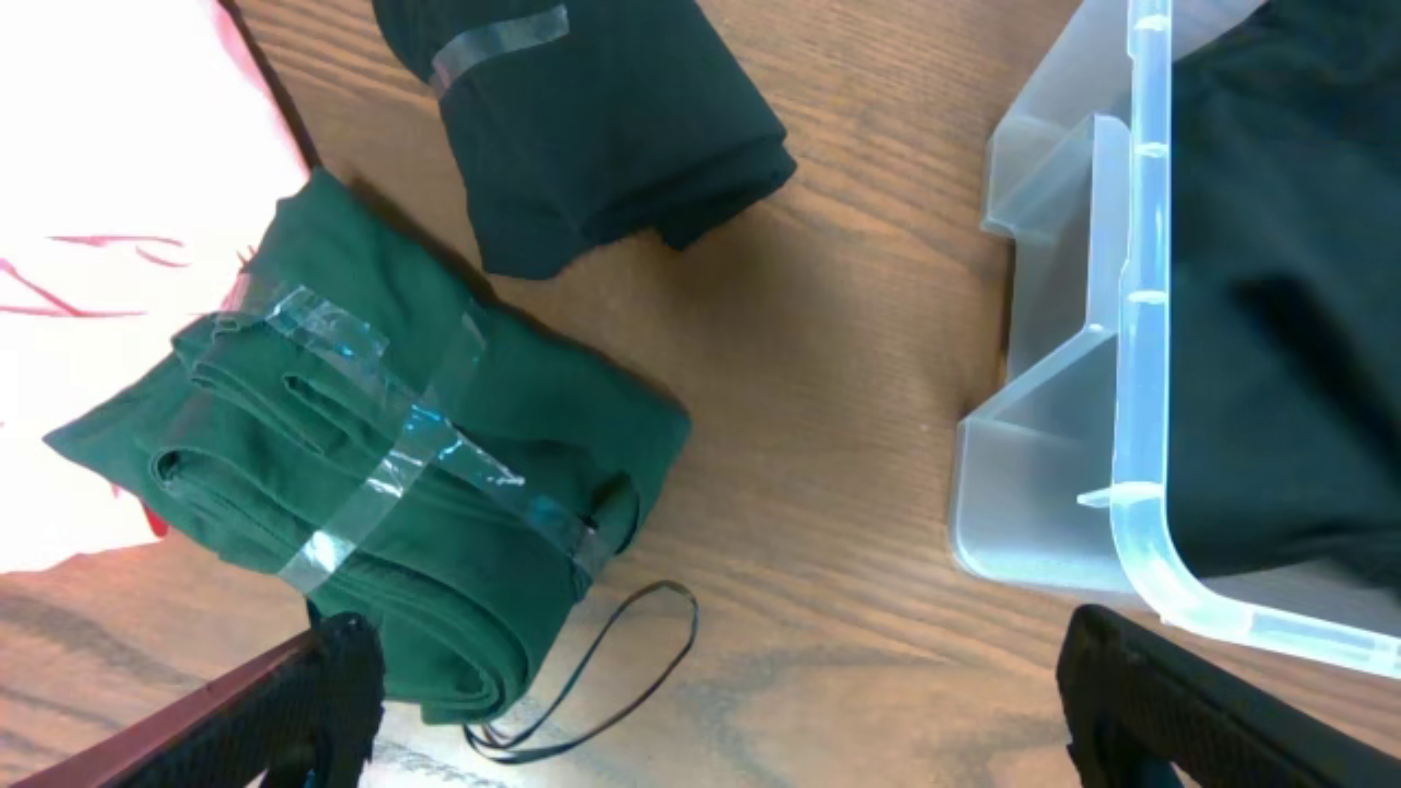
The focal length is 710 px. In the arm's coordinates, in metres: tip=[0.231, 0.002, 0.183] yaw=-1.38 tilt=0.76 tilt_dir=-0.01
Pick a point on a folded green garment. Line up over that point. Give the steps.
Folded green garment: at (375, 482)
Spot straight below the gripper: (612, 617)
Offset right in the image ≈ -0.081 m
Offset up in the image ≈ 0.042 m
Image right, in the arm's axes = (cos(yaw), sin(yaw)) = (cos(-1.38), sin(-1.38)) = (0.190, -0.982)
Image up, in the arm's axes = (-sin(yaw), cos(yaw)) = (0.982, 0.190)
Move = offset right × image right + offset up × image up = -0.081 × (0.190, -0.982) + 0.042 × (0.982, 0.190) = (0.026, 0.088) m
New position = tip + move = (0.231, 0.002) + (0.026, 0.088) = (0.257, 0.090) m
Distance to move = √(0.026² + 0.088²) = 0.092 m
Lined up before moving (within 0.02 m)? 0.092 ≥ 0.02, so no
